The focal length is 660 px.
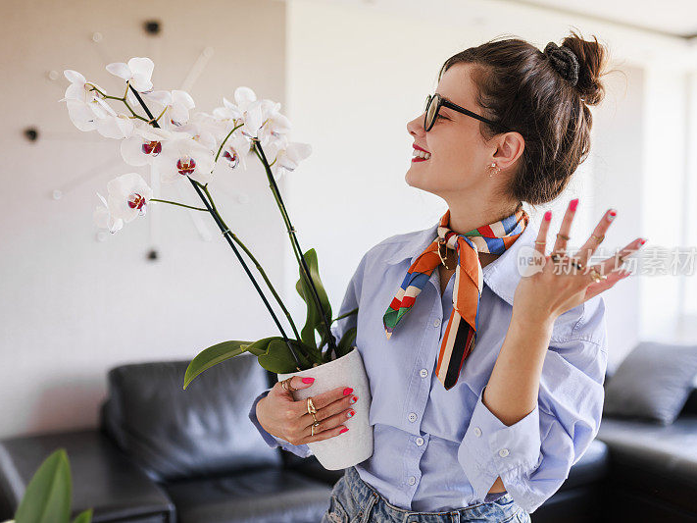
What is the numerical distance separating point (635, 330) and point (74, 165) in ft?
13.2

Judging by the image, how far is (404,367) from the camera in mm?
1163

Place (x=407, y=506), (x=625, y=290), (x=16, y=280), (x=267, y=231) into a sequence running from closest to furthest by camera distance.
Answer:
(x=407, y=506) < (x=16, y=280) < (x=267, y=231) < (x=625, y=290)

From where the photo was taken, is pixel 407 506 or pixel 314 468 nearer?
pixel 407 506

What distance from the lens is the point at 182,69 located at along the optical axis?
3.28m

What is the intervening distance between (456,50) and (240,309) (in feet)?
7.06

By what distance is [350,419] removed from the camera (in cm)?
116

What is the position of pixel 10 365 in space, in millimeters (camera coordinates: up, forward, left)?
(-469, 2948, 1527)

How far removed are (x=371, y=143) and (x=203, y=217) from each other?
1.11m

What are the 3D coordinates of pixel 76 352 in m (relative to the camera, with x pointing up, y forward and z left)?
(-0.43, 3.10, 1.29)

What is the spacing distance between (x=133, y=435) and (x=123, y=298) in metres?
0.67

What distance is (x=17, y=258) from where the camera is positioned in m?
2.93

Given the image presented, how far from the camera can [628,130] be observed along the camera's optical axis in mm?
4852

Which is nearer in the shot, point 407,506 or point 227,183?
point 407,506

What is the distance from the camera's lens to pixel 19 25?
2896 millimetres

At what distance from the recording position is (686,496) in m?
3.05

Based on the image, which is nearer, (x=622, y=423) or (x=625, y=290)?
(x=622, y=423)

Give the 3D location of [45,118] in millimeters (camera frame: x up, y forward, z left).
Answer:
(653, 2981, 1382)

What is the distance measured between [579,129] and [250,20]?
2.62 m

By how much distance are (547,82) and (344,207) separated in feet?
8.60

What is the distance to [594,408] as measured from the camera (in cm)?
108

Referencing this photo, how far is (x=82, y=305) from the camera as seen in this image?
3.10 meters

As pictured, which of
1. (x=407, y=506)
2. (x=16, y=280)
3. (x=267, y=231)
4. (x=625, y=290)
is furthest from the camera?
(x=625, y=290)
